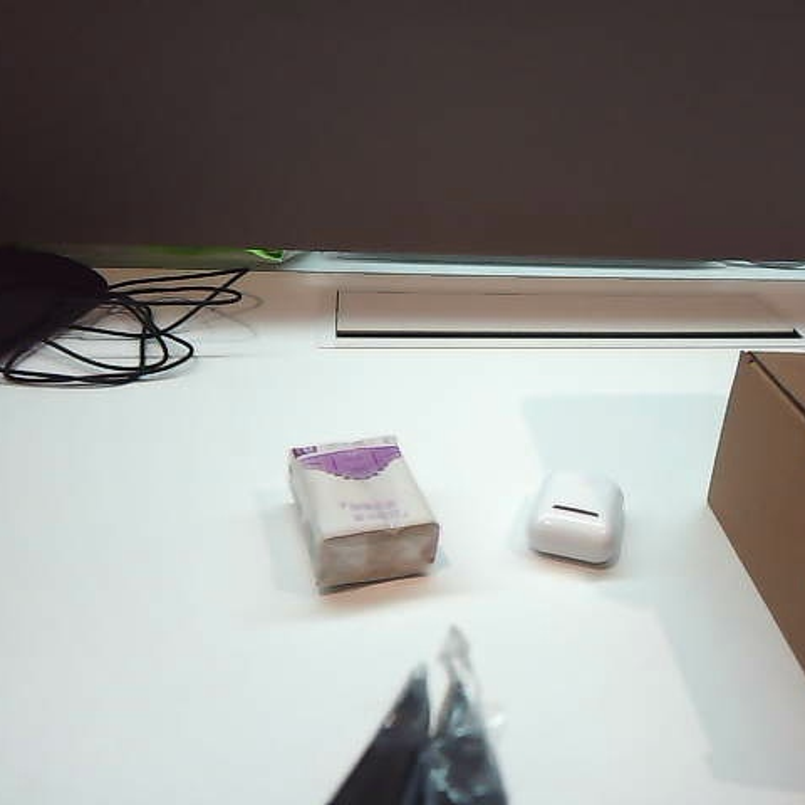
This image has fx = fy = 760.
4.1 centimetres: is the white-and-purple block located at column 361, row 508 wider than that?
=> Yes
